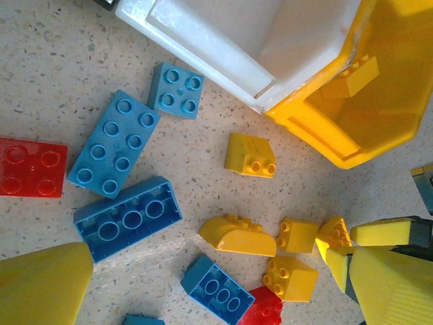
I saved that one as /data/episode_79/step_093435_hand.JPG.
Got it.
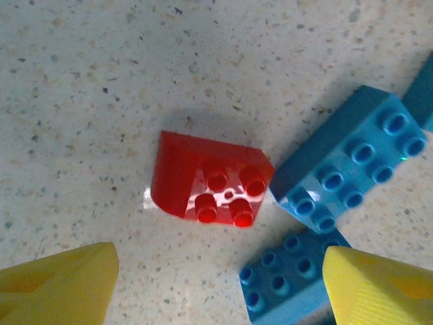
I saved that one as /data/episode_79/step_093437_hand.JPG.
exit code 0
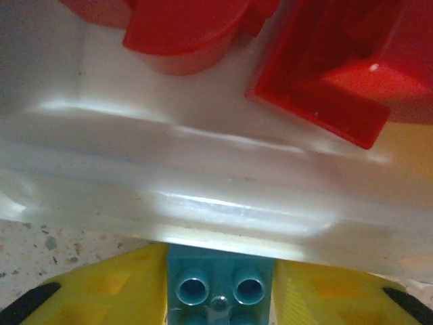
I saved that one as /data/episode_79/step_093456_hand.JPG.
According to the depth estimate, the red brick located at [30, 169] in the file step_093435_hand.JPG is 5.7 inches from the camera.
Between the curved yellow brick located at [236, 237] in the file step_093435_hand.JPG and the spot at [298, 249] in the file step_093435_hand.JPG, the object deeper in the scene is the spot at [298, 249] in the file step_093435_hand.JPG.
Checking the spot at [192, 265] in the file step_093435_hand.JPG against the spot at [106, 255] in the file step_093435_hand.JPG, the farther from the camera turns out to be the spot at [192, 265] in the file step_093435_hand.JPG.
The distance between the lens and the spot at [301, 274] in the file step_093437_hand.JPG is 5.0 inches.
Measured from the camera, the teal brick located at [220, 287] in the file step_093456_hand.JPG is 3.1 inches away.
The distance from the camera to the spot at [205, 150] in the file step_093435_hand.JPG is 8.6 inches.
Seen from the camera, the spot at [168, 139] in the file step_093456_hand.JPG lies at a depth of 3.3 inches.
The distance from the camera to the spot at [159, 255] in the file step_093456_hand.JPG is 3.2 inches.
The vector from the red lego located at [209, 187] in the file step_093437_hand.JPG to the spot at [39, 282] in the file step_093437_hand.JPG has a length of 2.4 inches.
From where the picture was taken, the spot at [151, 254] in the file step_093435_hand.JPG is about 8.2 inches away.
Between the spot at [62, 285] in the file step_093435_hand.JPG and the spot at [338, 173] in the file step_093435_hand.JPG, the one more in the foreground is the spot at [62, 285] in the file step_093435_hand.JPG.
